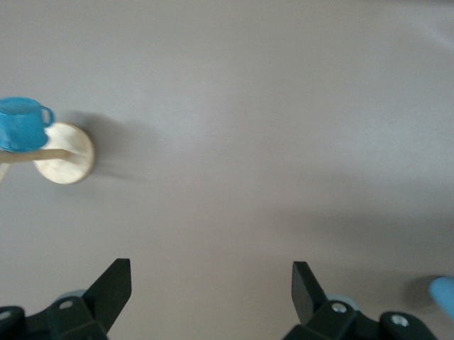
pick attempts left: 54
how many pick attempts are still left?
54 pick attempts
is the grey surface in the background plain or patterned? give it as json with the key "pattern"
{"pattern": "plain"}
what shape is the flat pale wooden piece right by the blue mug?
round, like a disc
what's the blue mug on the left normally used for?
it's normally used for drinking things like coffee or tea.
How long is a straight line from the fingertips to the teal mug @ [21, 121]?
43.4 cm
